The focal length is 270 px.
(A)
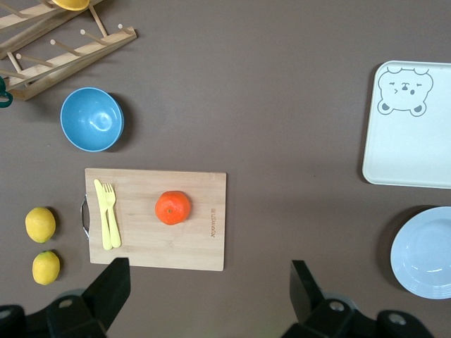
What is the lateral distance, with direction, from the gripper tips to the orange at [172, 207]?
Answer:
10.5cm left.
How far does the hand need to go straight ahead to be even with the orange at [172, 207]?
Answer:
~40.7cm.
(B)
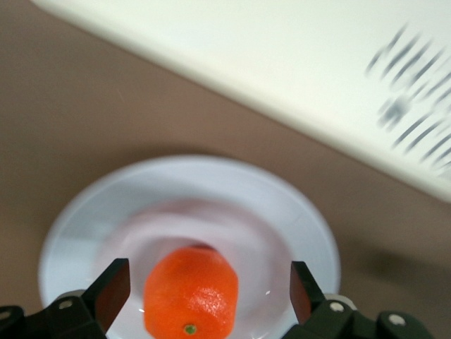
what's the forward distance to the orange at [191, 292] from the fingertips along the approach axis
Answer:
~0.7cm.
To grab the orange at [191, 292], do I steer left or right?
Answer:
Left.
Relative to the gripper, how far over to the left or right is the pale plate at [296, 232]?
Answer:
6.4cm right.
